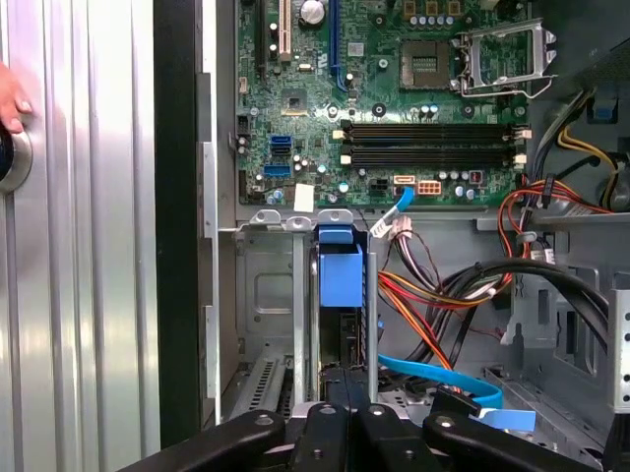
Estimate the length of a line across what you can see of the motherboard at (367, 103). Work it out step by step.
Actual size ≈ 24.7 cm
Opposite edges: (237, 103), (527, 103)
Size in pixels = 527 - 237 = 290 px
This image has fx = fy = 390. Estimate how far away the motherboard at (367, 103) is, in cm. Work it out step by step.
Depth = focal length × actual size / size in pixels = 390 × 24.7 / 290 = 33.2 cm
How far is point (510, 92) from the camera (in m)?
0.315
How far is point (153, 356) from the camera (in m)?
0.361
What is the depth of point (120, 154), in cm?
35.3
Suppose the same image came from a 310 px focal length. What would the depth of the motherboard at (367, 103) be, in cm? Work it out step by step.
Depth = focal length × actual size / size in pixels = 310 × 24.7 / 290 = 26.4 cm
